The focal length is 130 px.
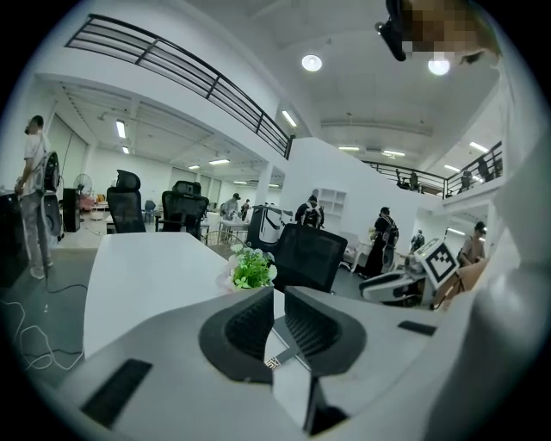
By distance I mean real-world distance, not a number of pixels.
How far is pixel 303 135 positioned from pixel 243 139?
4.358 m

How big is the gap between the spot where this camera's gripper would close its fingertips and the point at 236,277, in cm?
26.4

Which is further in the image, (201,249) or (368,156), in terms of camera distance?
(368,156)

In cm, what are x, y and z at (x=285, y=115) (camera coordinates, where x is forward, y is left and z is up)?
(471.6, -38.2, 456.1)

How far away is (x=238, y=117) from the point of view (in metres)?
2.563

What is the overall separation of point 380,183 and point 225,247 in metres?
4.127

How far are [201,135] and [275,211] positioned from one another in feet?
9.186

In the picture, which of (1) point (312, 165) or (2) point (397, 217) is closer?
(2) point (397, 217)

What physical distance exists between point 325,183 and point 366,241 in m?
1.845

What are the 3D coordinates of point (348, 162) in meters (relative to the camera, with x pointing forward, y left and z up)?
(3.040, -1.917, 1.564)

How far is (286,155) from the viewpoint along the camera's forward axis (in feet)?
13.625

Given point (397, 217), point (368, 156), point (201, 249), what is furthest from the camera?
point (368, 156)

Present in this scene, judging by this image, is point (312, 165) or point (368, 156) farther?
point (368, 156)

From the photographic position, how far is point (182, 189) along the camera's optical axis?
45.78 inches

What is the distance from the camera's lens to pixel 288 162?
4083mm

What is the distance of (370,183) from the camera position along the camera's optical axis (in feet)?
9.136

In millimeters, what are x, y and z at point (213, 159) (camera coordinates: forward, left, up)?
(4065, 2210, 2153)

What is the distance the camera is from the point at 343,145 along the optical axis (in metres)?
6.089

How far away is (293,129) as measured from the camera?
559.7 cm

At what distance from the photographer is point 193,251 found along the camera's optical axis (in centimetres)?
65.4

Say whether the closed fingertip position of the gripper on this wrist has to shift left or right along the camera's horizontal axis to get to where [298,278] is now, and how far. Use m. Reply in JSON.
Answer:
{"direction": "right", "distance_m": 0.137}

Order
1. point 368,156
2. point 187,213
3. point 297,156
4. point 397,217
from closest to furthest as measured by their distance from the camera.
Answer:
point 187,213, point 397,217, point 297,156, point 368,156

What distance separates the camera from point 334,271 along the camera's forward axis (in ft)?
2.358

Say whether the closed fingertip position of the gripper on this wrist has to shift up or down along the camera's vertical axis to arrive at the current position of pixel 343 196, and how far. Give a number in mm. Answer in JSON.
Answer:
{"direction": "up", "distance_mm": 664}

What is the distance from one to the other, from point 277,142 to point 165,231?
405.8 cm

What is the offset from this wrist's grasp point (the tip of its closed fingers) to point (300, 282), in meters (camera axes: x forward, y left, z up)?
(0.683, -0.151, -0.356)

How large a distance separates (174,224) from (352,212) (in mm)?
3524
